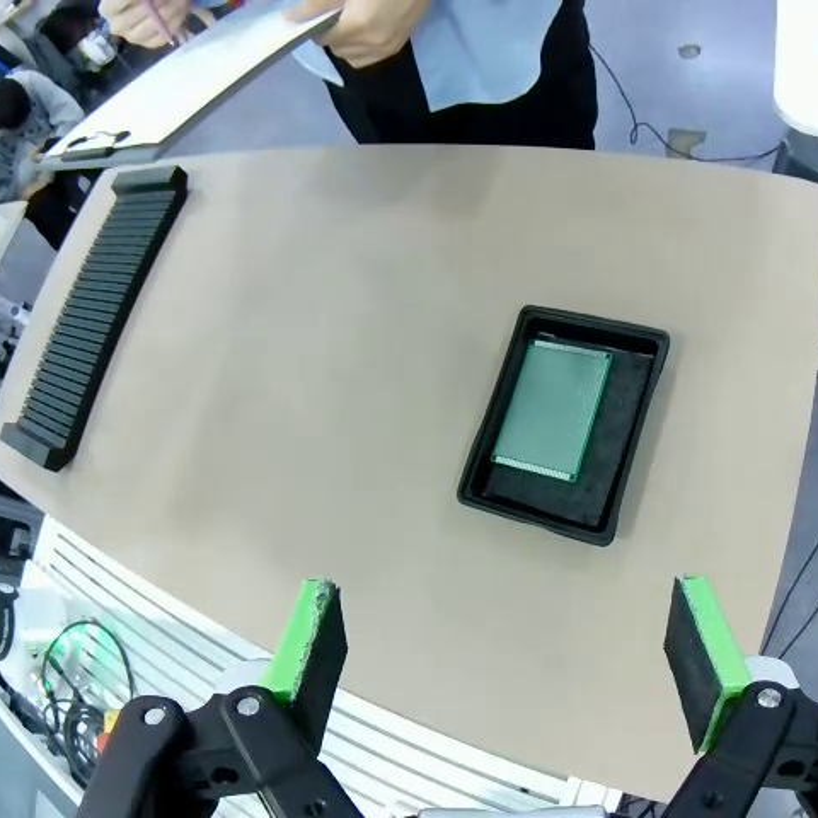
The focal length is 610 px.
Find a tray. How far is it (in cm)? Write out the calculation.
Position in the image: (624, 462)
Edge pixels: (532, 524), (592, 317)
Apparent size = sqrt((592 - 532)**2 + (524 - 317)**2) = 216 px
True size ~ 18.5 cm
Depth = focal length * true size / apparent size = 610 * 18.5 / 216 = 52.2 cm
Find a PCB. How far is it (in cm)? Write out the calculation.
Position in the image: (551, 411)
Edge pixels: (533, 470), (570, 348)
Apparent size = sqrt((570 - 533)**2 + (470 - 348)**2) = 127 px
True size ~ 11.5 cm
Depth = focal length * true size / apparent size = 610 * 11.5 / 127 = 55.2 cm
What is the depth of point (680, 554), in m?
0.47
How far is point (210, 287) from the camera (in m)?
0.73
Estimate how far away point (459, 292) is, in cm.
61.1
